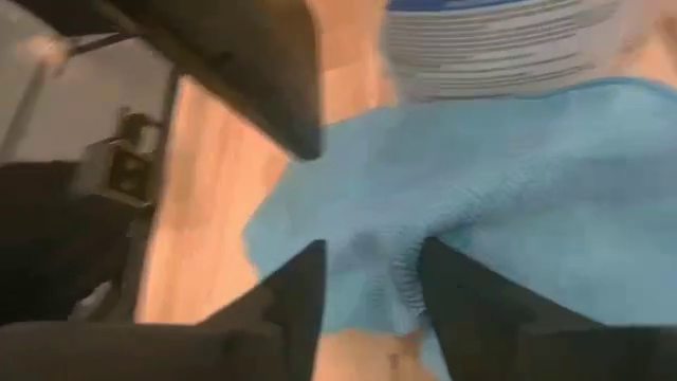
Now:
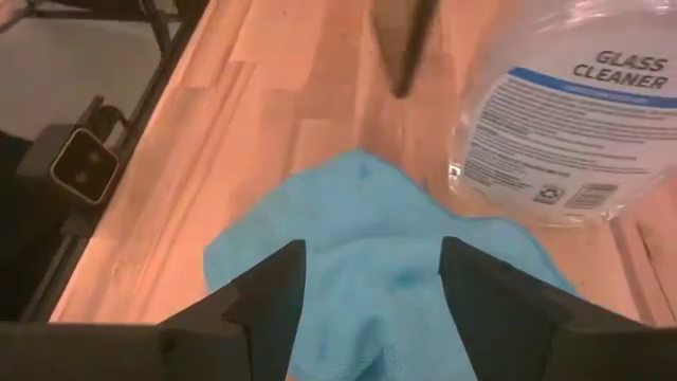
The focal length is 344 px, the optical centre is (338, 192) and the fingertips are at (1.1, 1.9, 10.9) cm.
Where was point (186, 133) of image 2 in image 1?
[209, 126]
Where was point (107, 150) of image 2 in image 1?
[139, 157]
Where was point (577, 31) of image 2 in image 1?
out of view
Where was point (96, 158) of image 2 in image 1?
[132, 165]
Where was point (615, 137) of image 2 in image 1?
out of view
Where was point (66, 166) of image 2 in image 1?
[114, 176]
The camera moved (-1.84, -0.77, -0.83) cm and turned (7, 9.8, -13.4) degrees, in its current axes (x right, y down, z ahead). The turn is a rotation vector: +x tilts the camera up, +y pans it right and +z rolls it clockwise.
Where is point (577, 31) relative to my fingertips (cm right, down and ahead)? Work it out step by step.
Match in image 1: out of view, so can't triangulate
Depth by eye ≈ 13.6 cm
Right of the camera ≈ 9.6 cm
Down from the camera ≈ -6.5 cm
From the fingertips = (right, down, depth) − fingertips = (9.6, -6.5, 13.6) − (1.1, 1.9, 10.9) = (8.5, -8.4, 2.7) cm
Is that point where the fingertips would close? no
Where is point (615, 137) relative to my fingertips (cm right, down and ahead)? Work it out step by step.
Match in image 1: out of view, so can't triangulate
Depth by eye ≈ 15.9 cm
Right of the camera ≈ 13.0 cm
Down from the camera ≈ -2.6 cm
From the fingertips = (right, down, depth) − fingertips = (13.0, -2.6, 15.9) − (1.1, 1.9, 10.9) = (11.9, -4.5, 5.0) cm
Is that point where the fingertips would close? no
